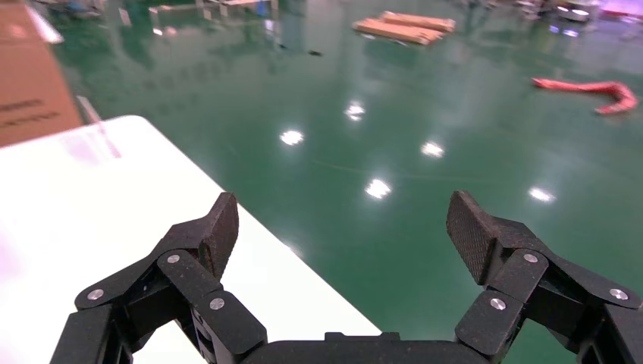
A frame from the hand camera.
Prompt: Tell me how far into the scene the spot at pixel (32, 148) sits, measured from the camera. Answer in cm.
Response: approximately 77.1 centimetres

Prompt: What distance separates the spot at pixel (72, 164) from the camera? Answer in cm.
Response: approximately 72.9 centimetres

